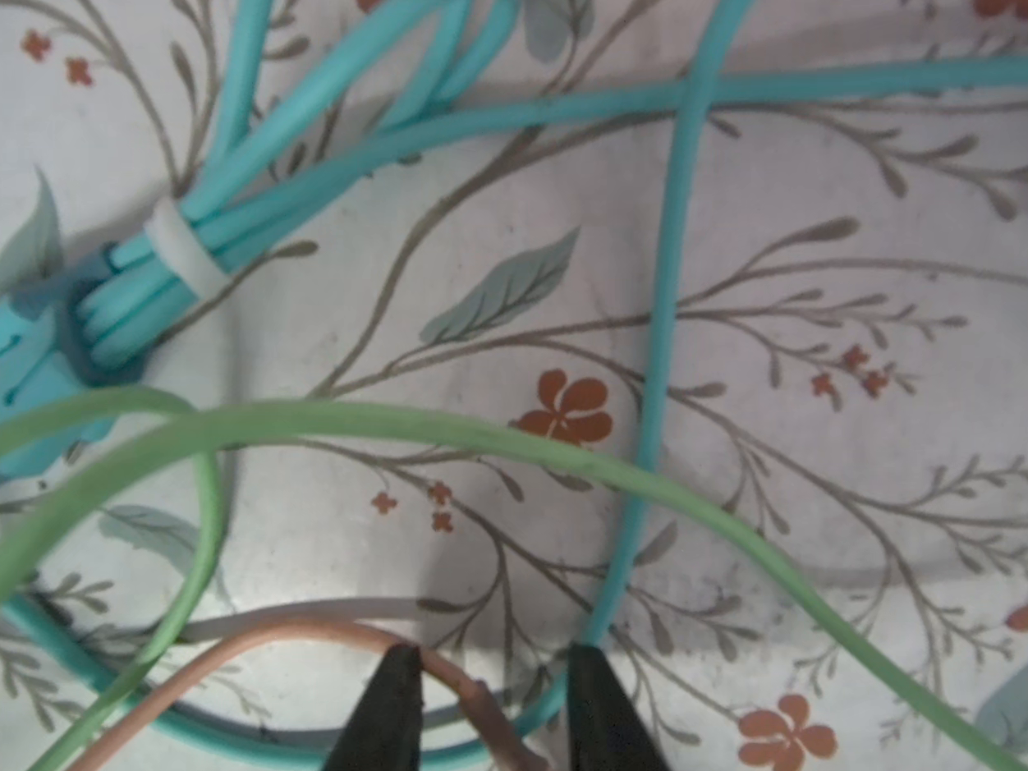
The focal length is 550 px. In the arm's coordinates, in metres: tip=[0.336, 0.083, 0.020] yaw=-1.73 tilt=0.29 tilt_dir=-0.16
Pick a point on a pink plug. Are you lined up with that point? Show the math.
Pink plug: at (519, 763)
Spot straight below the gripper: (498, 642)
Offset right in the picture ≈ 0.004 m
Offset up in the picture ≈ -0.013 m
Picture right, in the arm's axes = (cos(yaw), sin(yaw)) = (cos(-1.73), sin(-1.73)) = (-0.159, -0.987)
Picture up, in the arm's axes = (-sin(yaw), cos(yaw)) = (0.987, -0.159)
Move = offset right × picture right + offset up × picture up = 0.004 × (-0.159, -0.987) + (-0.013) × (0.987, -0.159) = (-0.013, -0.002) m
New position = tip + move = (0.336, 0.083) + (-0.013, -0.002) = (0.323, 0.081) m
Distance to move = √((-0.013)² + (-0.002)²) = 0.013 m
Lined up (within 0.02 m)? 0.013 < 0.02, so yes
